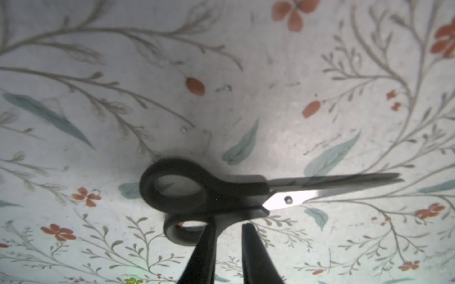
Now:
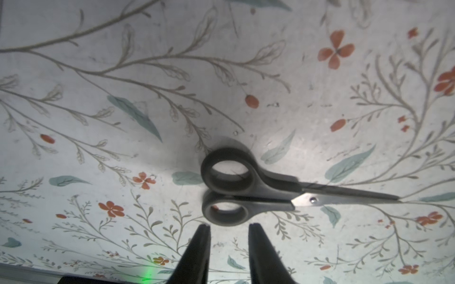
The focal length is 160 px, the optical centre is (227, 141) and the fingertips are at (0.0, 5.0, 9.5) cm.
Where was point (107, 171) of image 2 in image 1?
[38, 190]
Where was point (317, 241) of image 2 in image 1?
[305, 246]
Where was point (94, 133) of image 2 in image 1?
[4, 145]
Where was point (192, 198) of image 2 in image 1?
[150, 212]
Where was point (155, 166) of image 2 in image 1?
[95, 179]
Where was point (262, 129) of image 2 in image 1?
[216, 122]
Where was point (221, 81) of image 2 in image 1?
[148, 61]
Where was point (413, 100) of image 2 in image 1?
[404, 68]
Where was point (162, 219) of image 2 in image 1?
[122, 238]
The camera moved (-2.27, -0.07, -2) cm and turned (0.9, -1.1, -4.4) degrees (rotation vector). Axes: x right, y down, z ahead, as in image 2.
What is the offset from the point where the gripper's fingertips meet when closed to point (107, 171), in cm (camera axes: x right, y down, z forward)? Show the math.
Same point in image 1: (38, 190)
Lens distortion: small
Corrected for the turn = (38, 190) rotated by (-0.9, 1.1, 4.4) degrees = (41, 177)
Shift in x = 41 - 107 = -66 px
Pixels from centre = 41 - 227 = -186 px
Depth = (focal length * move right - pixels from centre * move ahead) / shift = (160 * (-2.27) - (-186) * (-2)) / (-66) = (-363.2 - 372) / (-66) = -735.2 / (-66) = 11.1 cm
Right of the camera = (x - centre x) * depth / focal length = (107 - 227) * 11.1 / 160 = -8.3 cm
Down from the camera = (y - centre y) * depth / focal length = (171 - 141) * 11.1 / 160 = 2.1 cm
From the fingertips = (right, down, depth) - fingertips = (-8.3, 2.1, 11.1) - (0.0, 5.0, 9.5) = (-8.3, -2.9, 1.6) cm
Between the fingers? no
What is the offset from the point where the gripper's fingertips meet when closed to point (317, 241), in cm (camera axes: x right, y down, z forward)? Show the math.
Same point in image 1: (305, 246)
Lens distortion: small
Corrected for the turn = (305, 246) rotated by (-0.9, 1.1, 4.4) degrees = (301, 257)
Shift in x = 301 - 317 = -16 px
Pixels from centre = 301 - 227 = 74 px
Depth = (focal length * move right - pixels from centre * move ahead) / shift = (160 * (-2.27) - 74 * (-2)) / (-16) = (-363.2 - (-148)) / (-16) = -215.2 / (-16) = 13.4 cm
Right of the camera ≈ 7.6 cm
Down from the camera ≈ 7.9 cm
From the fingertips = (right, down, depth) - fingertips = (7.6, 7.9, 13.4) - (0.0, 5.0, 9.5) = (7.6, 2.9, 3.9) cm
Between the fingers? no
